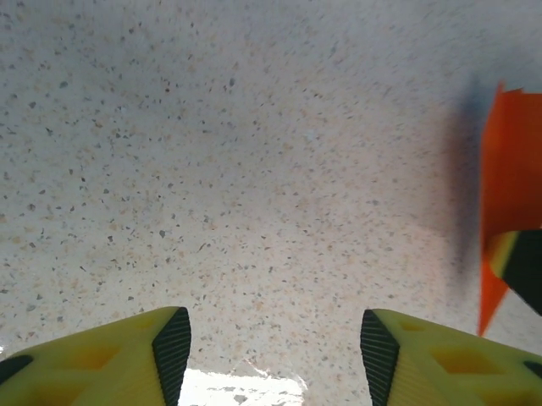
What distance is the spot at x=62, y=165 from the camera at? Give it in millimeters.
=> Looks like 176 millimeters.
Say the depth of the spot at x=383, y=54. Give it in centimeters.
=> Depth: 26.0 centimeters.
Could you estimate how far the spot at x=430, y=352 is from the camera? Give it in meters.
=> It's about 0.066 meters away.
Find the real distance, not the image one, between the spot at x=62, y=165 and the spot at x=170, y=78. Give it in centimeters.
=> Looks like 7.9 centimeters.
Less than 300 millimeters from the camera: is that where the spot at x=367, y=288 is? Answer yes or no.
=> Yes.
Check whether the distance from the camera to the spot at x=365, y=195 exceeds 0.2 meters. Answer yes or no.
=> Yes.
